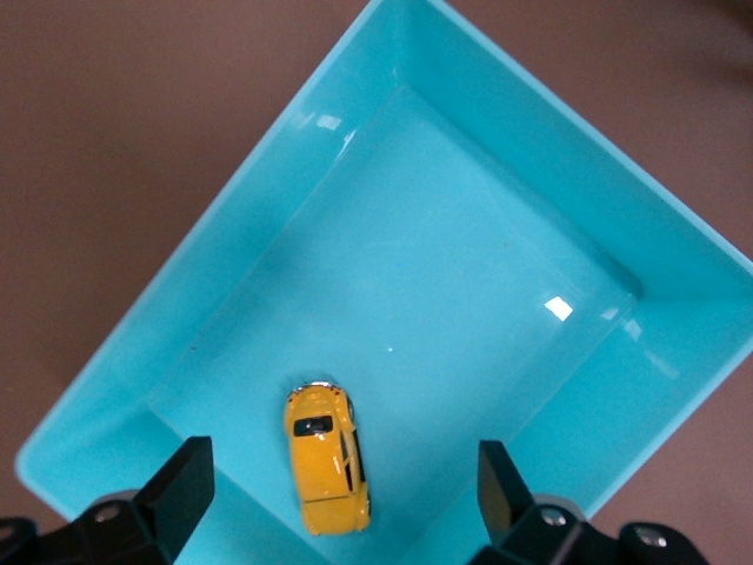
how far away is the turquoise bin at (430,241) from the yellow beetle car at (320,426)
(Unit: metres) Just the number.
0.143

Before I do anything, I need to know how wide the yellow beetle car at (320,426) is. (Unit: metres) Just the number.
0.045

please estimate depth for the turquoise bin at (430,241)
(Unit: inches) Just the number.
12.2

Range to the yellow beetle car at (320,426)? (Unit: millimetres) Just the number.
300

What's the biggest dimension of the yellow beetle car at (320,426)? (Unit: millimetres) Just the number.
104

